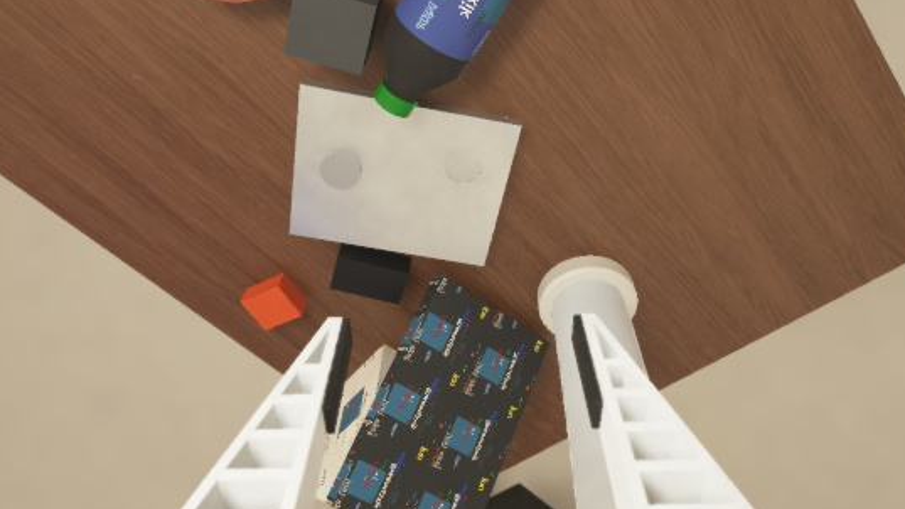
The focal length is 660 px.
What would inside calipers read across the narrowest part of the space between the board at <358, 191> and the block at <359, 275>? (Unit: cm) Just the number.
0.6
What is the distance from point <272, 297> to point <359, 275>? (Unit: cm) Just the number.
8.6
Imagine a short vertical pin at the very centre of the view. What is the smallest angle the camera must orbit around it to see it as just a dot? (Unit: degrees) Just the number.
36
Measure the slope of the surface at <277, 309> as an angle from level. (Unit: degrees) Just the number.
0
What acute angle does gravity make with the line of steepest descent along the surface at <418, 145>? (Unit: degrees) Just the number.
90
